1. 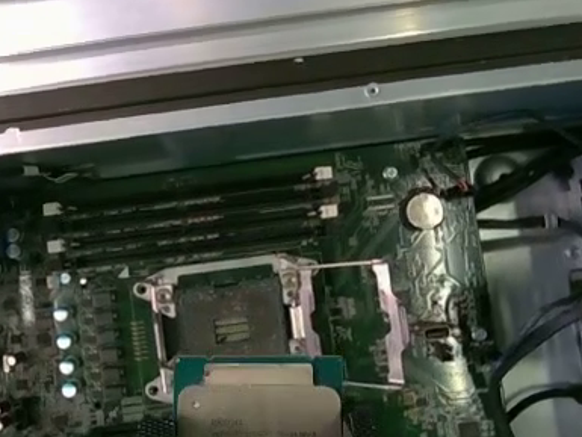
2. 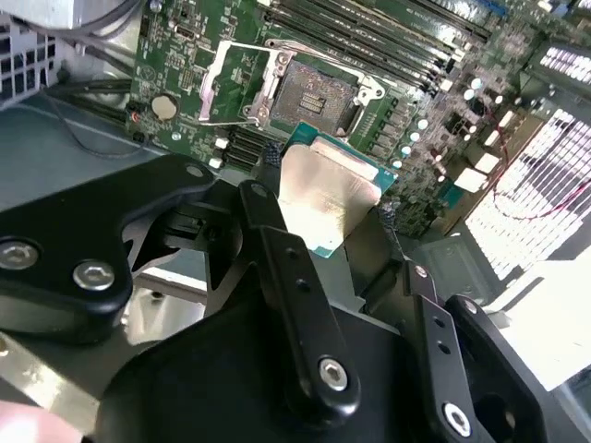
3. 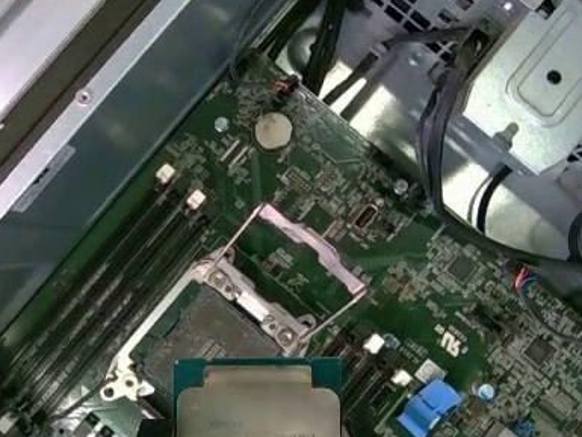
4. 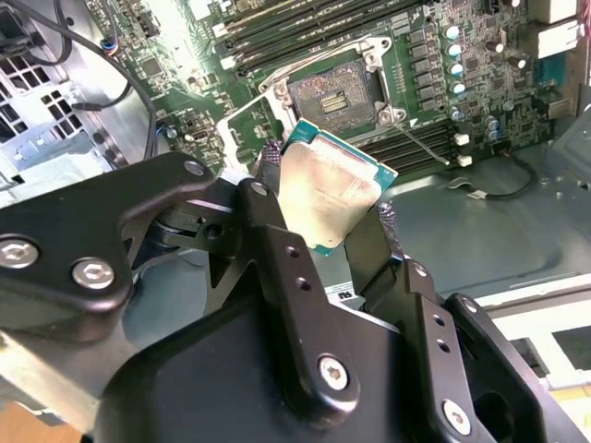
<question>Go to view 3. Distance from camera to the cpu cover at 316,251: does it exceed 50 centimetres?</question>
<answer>No</answer>
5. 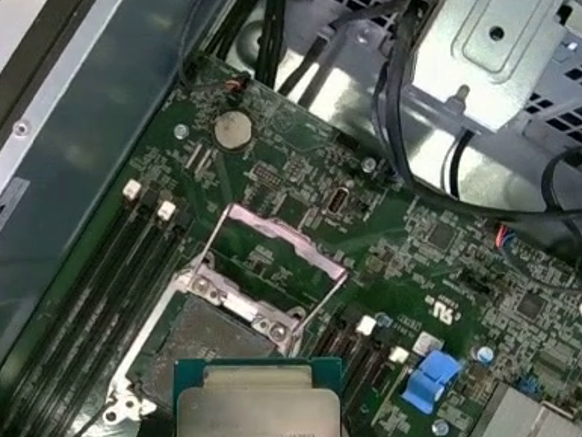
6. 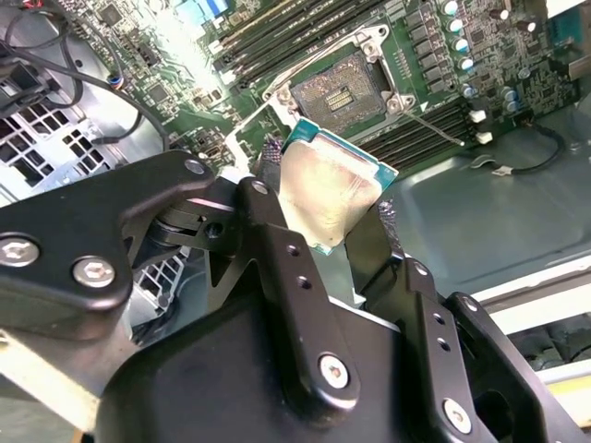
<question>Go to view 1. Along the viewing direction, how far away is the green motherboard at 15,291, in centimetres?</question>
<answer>32.1 centimetres</answer>
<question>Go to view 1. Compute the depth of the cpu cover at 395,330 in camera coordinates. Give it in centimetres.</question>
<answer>28.7 centimetres</answer>
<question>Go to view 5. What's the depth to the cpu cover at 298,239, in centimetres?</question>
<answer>30.8 centimetres</answer>
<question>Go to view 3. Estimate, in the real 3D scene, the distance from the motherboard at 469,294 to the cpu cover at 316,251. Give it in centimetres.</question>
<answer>8.3 centimetres</answer>
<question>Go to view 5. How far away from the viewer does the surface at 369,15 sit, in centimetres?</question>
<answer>31.8 centimetres</answer>
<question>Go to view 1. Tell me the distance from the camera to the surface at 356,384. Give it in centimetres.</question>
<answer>33.6 centimetres</answer>
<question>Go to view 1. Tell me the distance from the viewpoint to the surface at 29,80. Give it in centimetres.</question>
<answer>35.0 centimetres</answer>
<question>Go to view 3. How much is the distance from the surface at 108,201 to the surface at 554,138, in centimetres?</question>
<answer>20.9 centimetres</answer>
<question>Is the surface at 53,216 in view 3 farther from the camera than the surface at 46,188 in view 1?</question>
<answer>No</answer>
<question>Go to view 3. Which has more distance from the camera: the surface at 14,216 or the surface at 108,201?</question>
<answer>The surface at 108,201</answer>
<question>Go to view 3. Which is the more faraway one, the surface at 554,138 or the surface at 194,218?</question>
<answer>The surface at 194,218</answer>
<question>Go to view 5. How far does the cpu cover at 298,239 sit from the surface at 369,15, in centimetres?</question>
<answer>12.3 centimetres</answer>
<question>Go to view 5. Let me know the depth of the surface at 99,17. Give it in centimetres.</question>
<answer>16.6 centimetres</answer>
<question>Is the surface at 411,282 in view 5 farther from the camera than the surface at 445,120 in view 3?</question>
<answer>Yes</answer>
